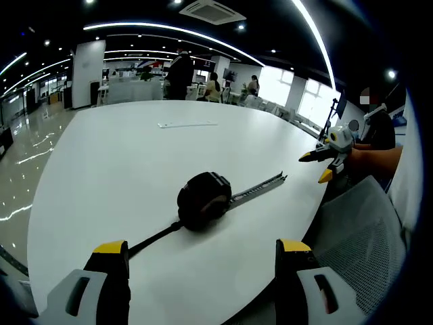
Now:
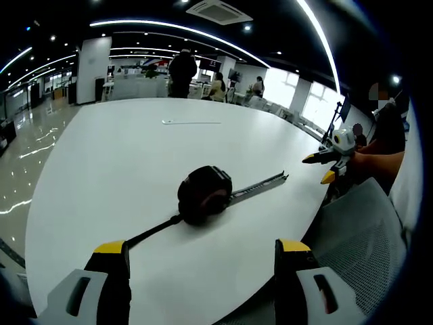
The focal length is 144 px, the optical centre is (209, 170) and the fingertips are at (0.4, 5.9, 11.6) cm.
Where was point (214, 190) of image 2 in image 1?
[214, 196]
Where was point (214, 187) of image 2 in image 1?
[213, 194]
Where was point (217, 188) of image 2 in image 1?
[217, 194]
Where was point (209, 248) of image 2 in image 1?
[210, 253]
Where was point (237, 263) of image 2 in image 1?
[239, 266]
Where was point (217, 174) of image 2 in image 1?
[216, 180]
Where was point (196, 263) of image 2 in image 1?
[198, 268]
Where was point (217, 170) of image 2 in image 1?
[216, 176]
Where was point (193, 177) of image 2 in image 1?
[192, 184]
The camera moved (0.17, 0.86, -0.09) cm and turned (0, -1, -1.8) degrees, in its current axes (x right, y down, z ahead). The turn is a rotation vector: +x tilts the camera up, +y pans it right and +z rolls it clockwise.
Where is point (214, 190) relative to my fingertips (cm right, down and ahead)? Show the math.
Same point in image 1: (214, 196)
Lens distortion: small
With the camera's turn undone = (214, 196) rotated by (0, 1, 1.8) degrees = (216, 196)
Parallax in y = 196 − 190 = 6 px, too small to triangulate
Depth ≈ 19.4 cm
Right of the camera = (x − centre x) × depth ÷ focal length = (214 − 209) × 19.4 ÷ 144 = 0.7 cm
Down from the camera = (y − centre y) × depth ÷ focal length = (190 − 170) × 19.4 ÷ 144 = 2.7 cm
From the fingertips = (right, down, depth) − fingertips = (0.7, 2.7, 19.4) − (0.4, 5.9, 11.6) = (0.3, -3.2, 7.8) cm
Would the fingertips close on that exact spot? no
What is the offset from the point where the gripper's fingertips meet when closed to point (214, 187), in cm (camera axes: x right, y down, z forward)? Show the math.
Same point in image 1: (213, 194)
Lens distortion: small
With the camera's turn undone = (213, 194) rotated by (0, 1, 1.8) degrees = (215, 194)
Parallax in y = 194 − 187 = 7 px, too small to triangulate
Depth ≈ 19.3 cm
Right of the camera = (x − centre x) × depth ÷ focal length = (214 − 209) × 19.3 ÷ 144 = 0.7 cm
Down from the camera = (y − centre y) × depth ÷ focal length = (187 − 170) × 19.3 ÷ 144 = 2.3 cm
From the fingertips = (right, down, depth) − fingertips = (0.7, 2.3, 19.3) − (0.4, 5.9, 11.6) = (0.3, -3.6, 7.7) cm
Would the fingertips close on that exact spot? no
